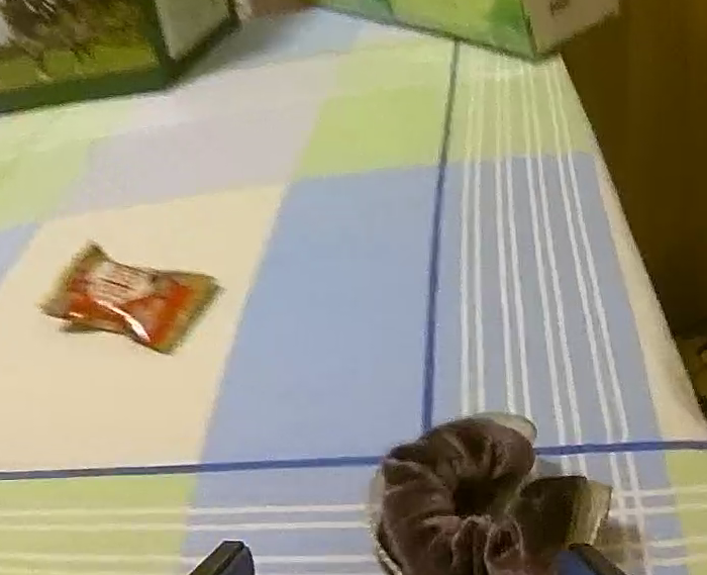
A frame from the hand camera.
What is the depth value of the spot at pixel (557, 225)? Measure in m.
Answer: 0.310m.
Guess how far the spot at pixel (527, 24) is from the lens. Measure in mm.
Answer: The camera is 423mm from the spot at pixel (527, 24).
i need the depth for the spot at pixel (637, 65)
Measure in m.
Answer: I'd estimate 0.594m.
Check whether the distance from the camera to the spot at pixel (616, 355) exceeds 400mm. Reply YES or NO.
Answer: NO
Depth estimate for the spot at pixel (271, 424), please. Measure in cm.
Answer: That's 25.3cm.
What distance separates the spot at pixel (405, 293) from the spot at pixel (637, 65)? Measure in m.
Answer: Around 0.421m, point to point.
